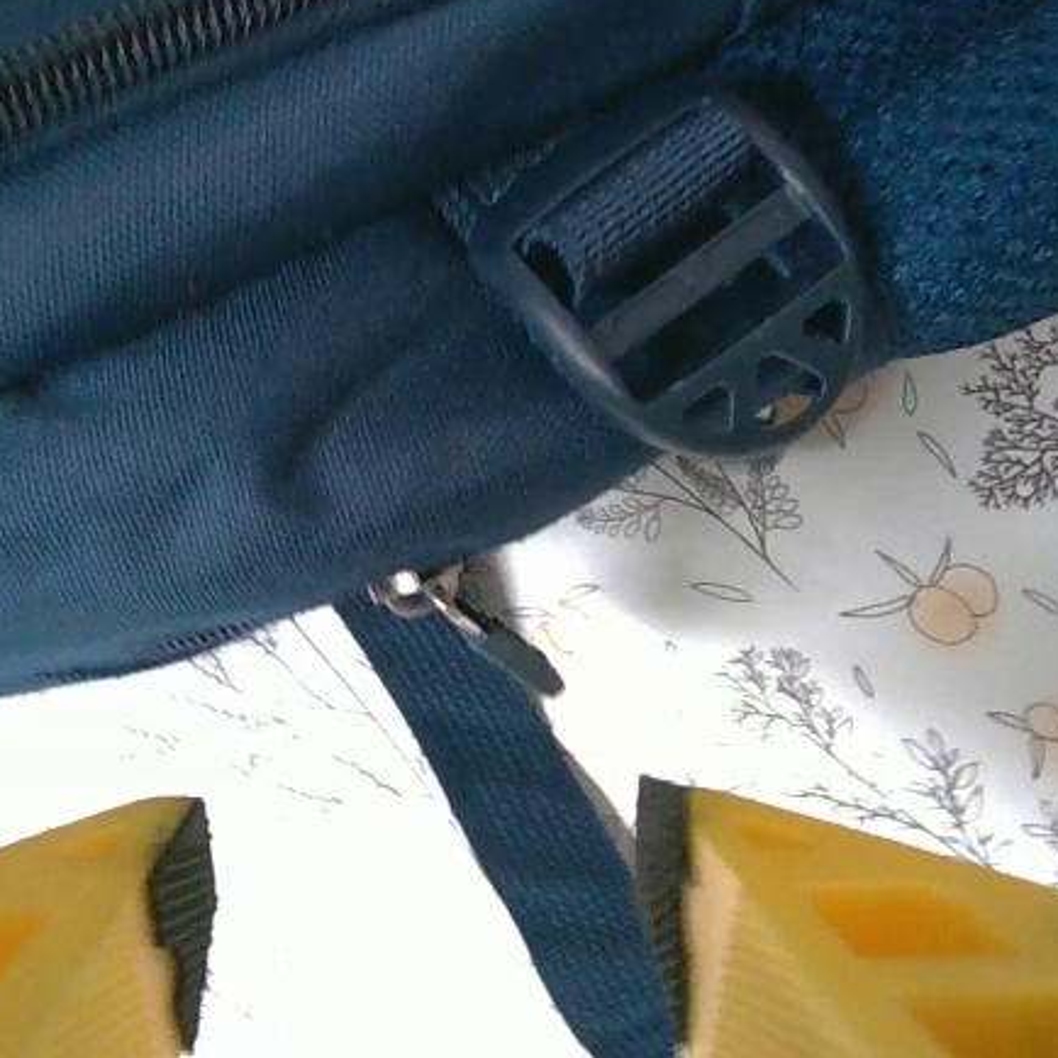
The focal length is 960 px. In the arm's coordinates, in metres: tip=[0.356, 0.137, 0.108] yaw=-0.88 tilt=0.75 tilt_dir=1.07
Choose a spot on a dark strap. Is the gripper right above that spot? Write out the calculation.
Dark strap: at (537, 834)
Spot straight below the gripper: (583, 776)
Offset right in the image ≈ -0.009 m
Offset up in the image ≈ -0.011 m
Image right, in the arm's axes = (cos(yaw), sin(yaw)) = (cos(-0.88), sin(-0.88)) = (0.637, -0.771)
Image up, in the arm's axes = (-sin(yaw), cos(yaw)) = (0.771, 0.637)
Move = offset right · image right + offset up · image up = -0.009 · (0.637, -0.771) + (-0.011) · (0.771, 0.637) = (-0.014, 0.000) m
Goal = tip + move = (0.356, 0.137) + (-0.014, 0.000) = (0.342, 0.137) m
Length of the move = √((-0.014)² + 0.000²) = 0.014 m
Lined up (within 0.02 m)? 0.014 < 0.02, so yes
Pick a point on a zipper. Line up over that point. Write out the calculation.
Zipper: at (125, 49)
Spot straight below the gripper: (583, 776)
Offset right in the image ≈ -0.019 m
Offset up in the image ≈ 0.073 m
Image right, in the arm's axes = (cos(yaw), sin(yaw)) = (cos(-0.88), sin(-0.88)) = (0.637, -0.771)
Image up, in the arm's axes = (-sin(yaw), cos(yaw)) = (0.771, 0.637)
Move = offset right · image right + offset up · image up = -0.019 · (0.637, -0.771) + 0.073 · (0.771, 0.637) = (0.044, 0.061) m
Goal = tip + move = (0.356, 0.137) + (0.044, 0.061) = (0.400, 0.198) m
Length of the move = √(0.044² + 0.061²) = 0.075 m
Lined up already (within 0.02 m)? 0.075 ≥ 0.02, so no
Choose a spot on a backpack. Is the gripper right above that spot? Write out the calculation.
Backpack: at (147, 274)
Spot straight below the gripper: (583, 776)
Offset right in the image ≈ -0.024 m
Offset up in the image ≈ 0.056 m
Image right, in the arm's axes = (cos(yaw), sin(yaw)) = (cos(-0.88), sin(-0.88)) = (0.637, -0.771)
Image up, in the arm's axes = (-sin(yaw), cos(yaw)) = (0.771, 0.637)
Move = offset right · image right + offset up · image up = -0.024 · (0.637, -0.771) + 0.056 · (0.771, 0.637) = (0.028, 0.054) m
Goal = tip + move = (0.356, 0.137) + (0.028, 0.054) = (0.384, 0.191) m
Length of the move = √(0.028² + 0.054²) = 0.061 m
Lined up (within 0.02 m)? 0.061 ≥ 0.02, so no
